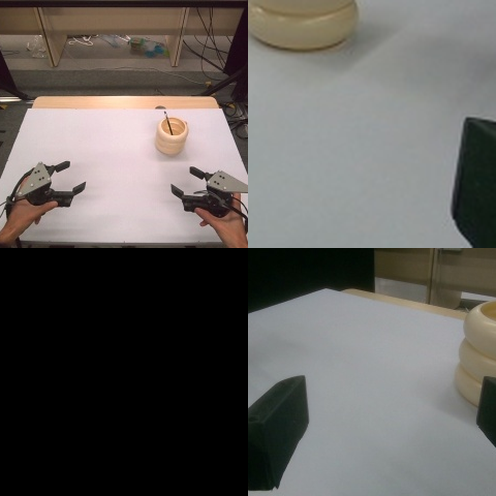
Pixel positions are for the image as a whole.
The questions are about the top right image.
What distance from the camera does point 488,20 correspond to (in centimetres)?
51.2

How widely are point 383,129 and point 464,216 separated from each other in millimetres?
215

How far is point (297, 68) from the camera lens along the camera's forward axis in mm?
382

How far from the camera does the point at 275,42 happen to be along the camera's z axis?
1.299 feet

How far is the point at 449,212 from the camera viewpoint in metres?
0.27

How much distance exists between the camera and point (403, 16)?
1.639ft

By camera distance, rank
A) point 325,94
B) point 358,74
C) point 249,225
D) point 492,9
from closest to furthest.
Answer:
point 249,225 → point 325,94 → point 358,74 → point 492,9

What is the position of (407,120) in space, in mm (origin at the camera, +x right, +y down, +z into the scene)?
(22, -2, 343)

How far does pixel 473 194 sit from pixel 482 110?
0.27 metres

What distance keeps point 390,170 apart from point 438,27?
22.9 centimetres

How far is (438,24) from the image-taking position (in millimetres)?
490

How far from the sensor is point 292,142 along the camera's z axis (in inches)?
11.90

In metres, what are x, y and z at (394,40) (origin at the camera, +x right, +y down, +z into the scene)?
(0.019, -0.076, 0.448)

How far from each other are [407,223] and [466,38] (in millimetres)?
255

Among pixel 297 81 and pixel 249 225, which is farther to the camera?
pixel 297 81

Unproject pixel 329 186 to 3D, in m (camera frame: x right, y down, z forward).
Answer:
(-0.025, 0.035, 0.274)

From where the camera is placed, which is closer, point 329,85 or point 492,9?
point 329,85

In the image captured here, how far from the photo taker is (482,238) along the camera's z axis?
10.6 centimetres

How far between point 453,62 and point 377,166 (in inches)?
6.42

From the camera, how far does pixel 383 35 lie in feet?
1.49

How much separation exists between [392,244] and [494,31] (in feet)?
0.99

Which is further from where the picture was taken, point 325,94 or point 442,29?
point 442,29

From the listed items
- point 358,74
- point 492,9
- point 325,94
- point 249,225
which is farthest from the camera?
point 492,9
